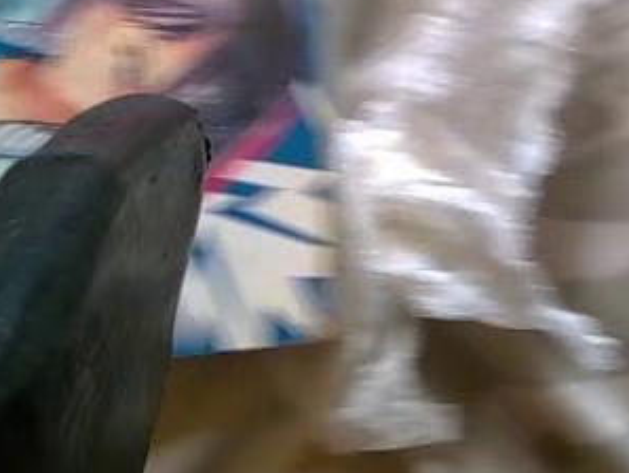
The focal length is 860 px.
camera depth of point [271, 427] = 6.2 in
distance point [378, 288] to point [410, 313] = 0.3 in
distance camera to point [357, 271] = 5.8 in
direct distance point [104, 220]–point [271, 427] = 3.8 in
